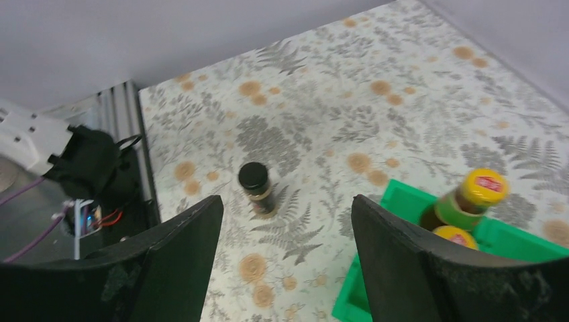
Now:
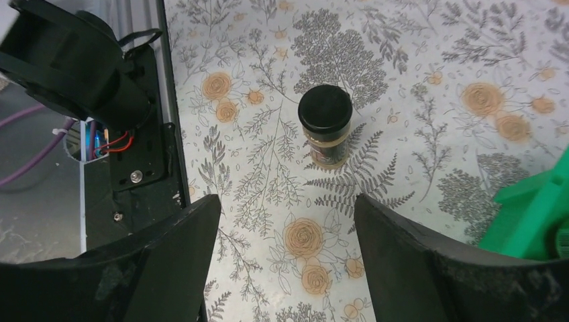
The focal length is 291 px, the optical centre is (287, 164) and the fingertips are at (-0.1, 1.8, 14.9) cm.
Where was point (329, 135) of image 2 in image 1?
[258, 189]
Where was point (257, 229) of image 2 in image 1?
[219, 266]
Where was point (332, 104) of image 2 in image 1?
[257, 172]
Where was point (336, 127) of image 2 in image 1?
[262, 183]
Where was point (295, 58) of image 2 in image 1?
[239, 147]
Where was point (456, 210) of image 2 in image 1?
[350, 233]
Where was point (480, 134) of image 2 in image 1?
[360, 184]
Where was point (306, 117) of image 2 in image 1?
[242, 180]
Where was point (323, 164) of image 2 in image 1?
[262, 215]
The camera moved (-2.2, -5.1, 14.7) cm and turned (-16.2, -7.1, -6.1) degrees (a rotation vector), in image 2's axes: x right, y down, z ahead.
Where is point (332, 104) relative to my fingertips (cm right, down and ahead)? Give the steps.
Same point in image 1: (257, 172)
Lens distortion: small
Corrected for the turn = (257, 172) rotated by (16.2, 7.1, 6.1) degrees = (297, 87)
Parallax in x = 297 - 332 = -35 px
Pixels from centre = 297 - 287 = 10 px
Depth = (focal length * move right - pixels from centre * move ahead) / parallax = (291 * (-2.2) - 10 * 14.7) / (-35) = (-640.2 - 147) / (-35) = -787.2 / (-35) = 22.5 cm
Right of the camera = (x - centre x) * depth / focal length = (332 - 287) * 22.5 / 291 = 3.5 cm
Down from the camera = (y - centre y) * depth / focal length = (104 - 164) * 22.5 / 291 = -4.6 cm
From the fingertips = (right, down, depth) - fingertips = (3.5, -4.6, 22.5) - (-0.1, 1.8, 14.9) = (3.6, -6.4, 7.6) cm
Would closing now pinch that exact spot? no
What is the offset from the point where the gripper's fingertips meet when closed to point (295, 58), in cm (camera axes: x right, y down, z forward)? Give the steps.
Same point in image 1: (239, 147)
Lens distortion: small, but the point shifts too little to triangulate reliably
Estimated depth ~ 35.7 cm
Right of the camera = (x - centre x) * depth / focal length = (295 - 287) * 35.7 / 291 = 1.0 cm
Down from the camera = (y - centre y) * depth / focal length = (58 - 164) * 35.7 / 291 = -13.0 cm
From the fingertips = (right, down, depth) - fingertips = (1.0, -13.0, 35.7) - (-0.1, 1.8, 14.9) = (1.1, -14.8, 20.8) cm
Would closing now pinch that exact spot? no
